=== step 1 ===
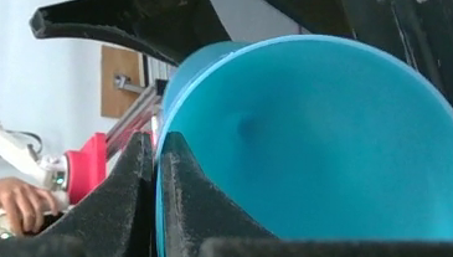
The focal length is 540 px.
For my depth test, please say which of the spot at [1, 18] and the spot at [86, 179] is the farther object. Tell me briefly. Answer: The spot at [1, 18].
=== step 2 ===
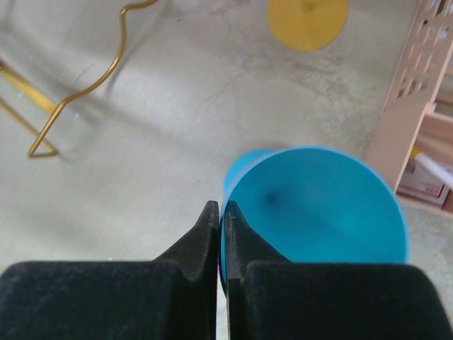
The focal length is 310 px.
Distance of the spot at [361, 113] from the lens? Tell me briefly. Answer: 296 mm.
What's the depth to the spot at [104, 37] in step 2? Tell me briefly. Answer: 322 mm or so.
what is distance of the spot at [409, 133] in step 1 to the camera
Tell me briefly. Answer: Approximately 144 mm.
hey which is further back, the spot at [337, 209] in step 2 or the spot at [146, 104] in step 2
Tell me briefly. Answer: The spot at [146, 104] in step 2, I'd say.
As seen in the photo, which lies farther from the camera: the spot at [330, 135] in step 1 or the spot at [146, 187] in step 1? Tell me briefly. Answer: Looks like the spot at [330, 135] in step 1.
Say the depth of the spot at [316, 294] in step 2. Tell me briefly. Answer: Close to 32 mm.
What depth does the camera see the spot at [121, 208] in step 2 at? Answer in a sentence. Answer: It's roughly 337 mm from the lens.
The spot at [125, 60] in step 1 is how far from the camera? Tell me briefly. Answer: Approximately 2902 mm.
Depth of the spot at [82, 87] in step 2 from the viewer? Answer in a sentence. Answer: The camera is 331 mm from the spot at [82, 87] in step 2.
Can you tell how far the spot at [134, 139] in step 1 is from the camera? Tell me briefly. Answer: Maybe 134 mm.
